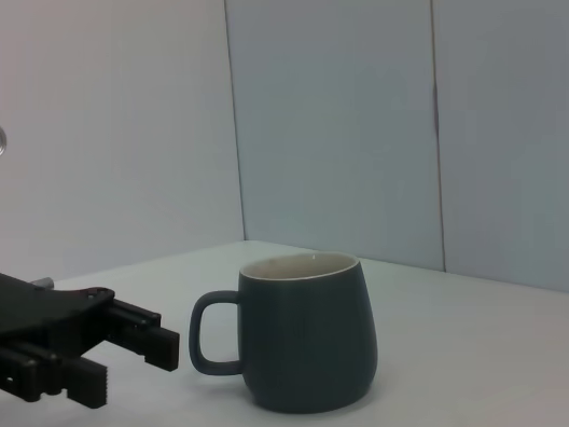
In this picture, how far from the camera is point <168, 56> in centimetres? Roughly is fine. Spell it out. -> Ninety centimetres
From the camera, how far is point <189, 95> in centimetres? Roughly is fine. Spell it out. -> Ninety-two centimetres
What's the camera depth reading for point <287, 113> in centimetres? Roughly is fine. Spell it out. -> Eighty-seven centimetres
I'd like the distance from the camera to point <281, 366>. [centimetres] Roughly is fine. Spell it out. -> Forty-one centimetres
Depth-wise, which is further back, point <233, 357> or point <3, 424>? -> Point <233, 357>
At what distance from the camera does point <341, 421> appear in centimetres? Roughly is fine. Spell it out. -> Thirty-nine centimetres
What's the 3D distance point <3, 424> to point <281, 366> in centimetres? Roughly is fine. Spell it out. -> Nineteen centimetres
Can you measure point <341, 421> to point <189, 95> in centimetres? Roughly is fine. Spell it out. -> Sixty-three centimetres
